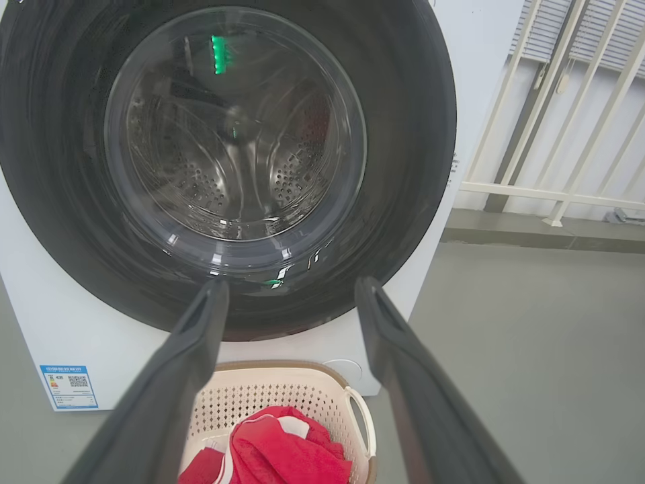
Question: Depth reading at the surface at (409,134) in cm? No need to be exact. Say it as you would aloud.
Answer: thirty-eight centimetres

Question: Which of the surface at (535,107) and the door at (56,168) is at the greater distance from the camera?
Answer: the surface at (535,107)

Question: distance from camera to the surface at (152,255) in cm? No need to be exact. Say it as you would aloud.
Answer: forty centimetres

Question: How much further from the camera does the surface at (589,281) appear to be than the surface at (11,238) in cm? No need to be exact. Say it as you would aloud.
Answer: one hundred five centimetres

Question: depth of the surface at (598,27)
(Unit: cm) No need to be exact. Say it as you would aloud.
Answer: one hundred thirty-three centimetres

